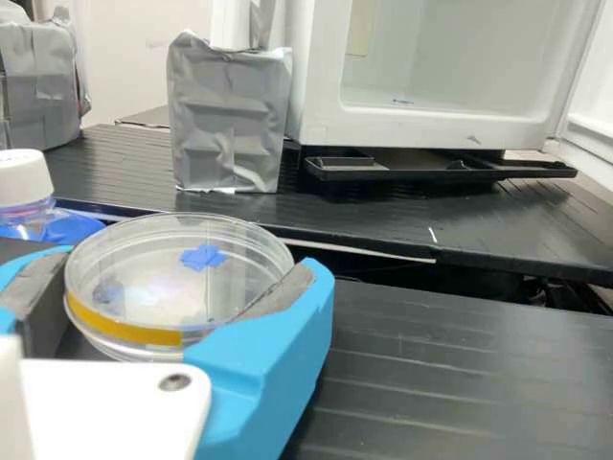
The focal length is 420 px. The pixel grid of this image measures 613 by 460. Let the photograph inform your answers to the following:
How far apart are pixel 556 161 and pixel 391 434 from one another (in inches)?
17.35

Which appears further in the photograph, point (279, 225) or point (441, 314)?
point (279, 225)

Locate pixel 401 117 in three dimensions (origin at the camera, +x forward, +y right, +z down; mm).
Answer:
(403, 88, -108)

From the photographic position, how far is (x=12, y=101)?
1.220 feet

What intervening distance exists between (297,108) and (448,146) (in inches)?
6.83

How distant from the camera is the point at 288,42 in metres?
0.38

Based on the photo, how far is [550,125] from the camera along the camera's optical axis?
494mm

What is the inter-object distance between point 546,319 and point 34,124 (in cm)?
45.0

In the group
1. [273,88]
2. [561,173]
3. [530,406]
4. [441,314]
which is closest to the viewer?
[530,406]

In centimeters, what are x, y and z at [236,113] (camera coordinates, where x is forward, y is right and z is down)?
(34.1, -6.0, -9.5)

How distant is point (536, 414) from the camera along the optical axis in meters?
0.16

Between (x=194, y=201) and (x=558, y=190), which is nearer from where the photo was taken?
(x=194, y=201)

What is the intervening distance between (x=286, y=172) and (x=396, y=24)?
1.247ft

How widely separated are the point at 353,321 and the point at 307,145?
0.24 meters

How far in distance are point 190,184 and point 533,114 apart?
404 millimetres

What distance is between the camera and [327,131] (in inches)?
14.88

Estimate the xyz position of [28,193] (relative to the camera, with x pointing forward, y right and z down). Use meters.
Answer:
(0.263, -0.176, -0.023)

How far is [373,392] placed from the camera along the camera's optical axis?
16.0cm

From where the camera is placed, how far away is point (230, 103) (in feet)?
1.11

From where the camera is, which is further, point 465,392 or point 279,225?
point 279,225

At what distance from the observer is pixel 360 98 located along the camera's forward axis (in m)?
0.48

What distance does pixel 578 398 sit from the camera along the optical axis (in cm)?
16.8

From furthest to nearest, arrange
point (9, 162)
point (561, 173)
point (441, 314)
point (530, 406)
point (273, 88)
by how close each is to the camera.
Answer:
point (561, 173), point (273, 88), point (9, 162), point (441, 314), point (530, 406)
